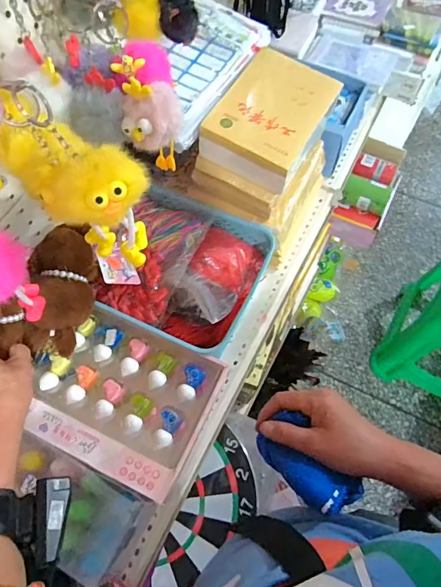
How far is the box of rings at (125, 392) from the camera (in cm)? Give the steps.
Endpoints: (37, 360), (195, 439)
True size ≈ 21.9 cm
Size in the image = √((195 - 37)² + (439 - 360)²) = 177 px
Focal length ≈ 430 px
Depth = focal length × true size / size in the image = 430 × 21.9 / 177 = 53.2 cm
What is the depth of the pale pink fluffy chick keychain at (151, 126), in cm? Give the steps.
Endpoints: (162, 81), (163, 170)
True size ≈ 8.3 cm
Size in the image = √((163 - 162)² + (170 - 81)²) = 89 px
Depth = focal length × true size / size in the image = 430 × 8.3 / 89 = 40.1 cm
